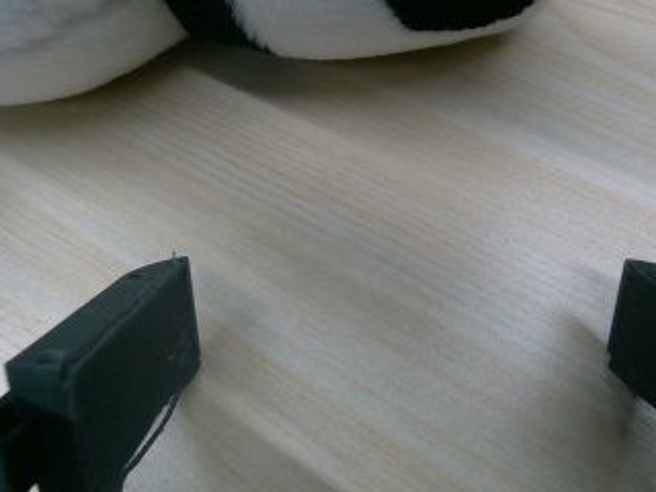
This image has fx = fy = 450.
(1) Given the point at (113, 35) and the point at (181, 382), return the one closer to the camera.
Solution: point at (181, 382)
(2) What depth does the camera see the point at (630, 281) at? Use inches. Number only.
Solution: 2.9
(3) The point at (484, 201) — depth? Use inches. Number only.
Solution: 4.6
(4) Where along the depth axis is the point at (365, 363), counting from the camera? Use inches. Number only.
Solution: 3.9
